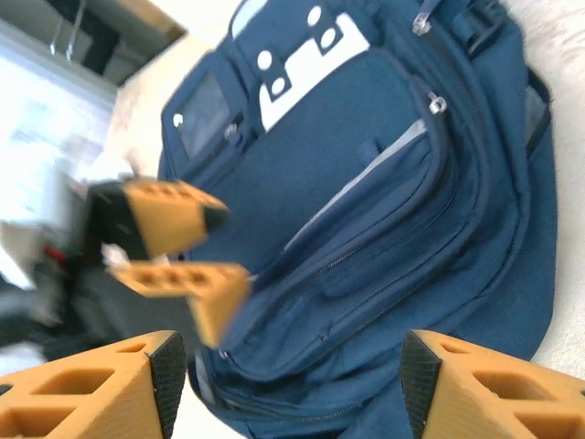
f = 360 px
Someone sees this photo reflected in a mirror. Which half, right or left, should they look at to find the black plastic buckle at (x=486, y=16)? left
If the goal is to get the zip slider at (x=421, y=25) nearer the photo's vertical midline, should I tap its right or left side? right
